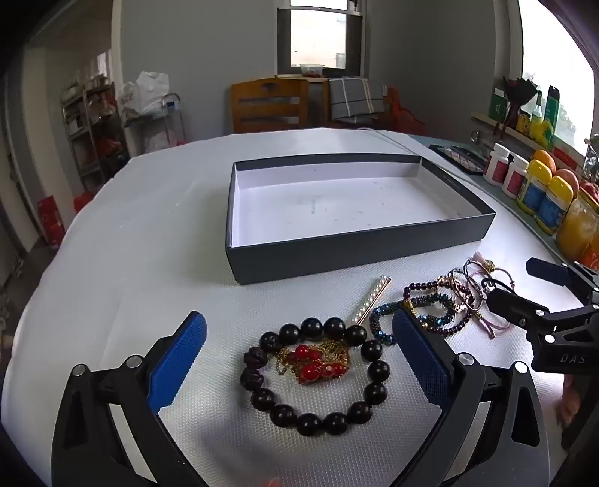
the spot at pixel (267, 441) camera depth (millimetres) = 95
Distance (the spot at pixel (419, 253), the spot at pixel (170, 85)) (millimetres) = 1357
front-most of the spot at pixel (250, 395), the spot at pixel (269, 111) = spot at pixel (250, 395)
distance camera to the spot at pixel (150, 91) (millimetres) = 711
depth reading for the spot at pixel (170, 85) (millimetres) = 857
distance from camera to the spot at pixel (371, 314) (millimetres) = 156
